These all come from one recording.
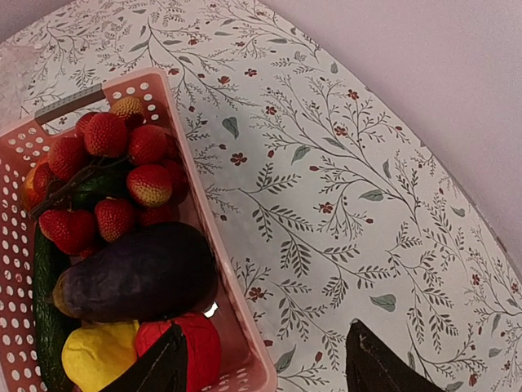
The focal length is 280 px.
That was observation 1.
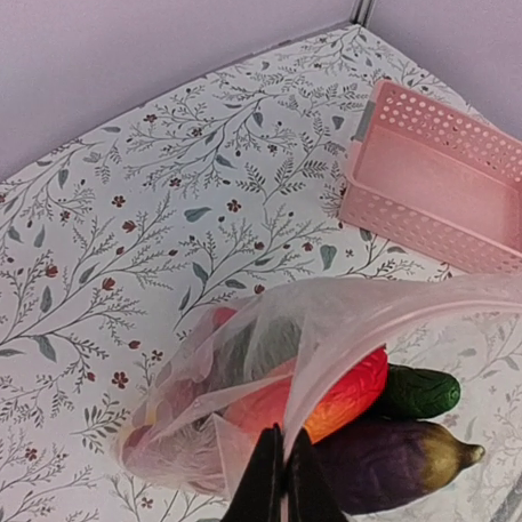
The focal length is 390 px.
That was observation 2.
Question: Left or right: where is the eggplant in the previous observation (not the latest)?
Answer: left

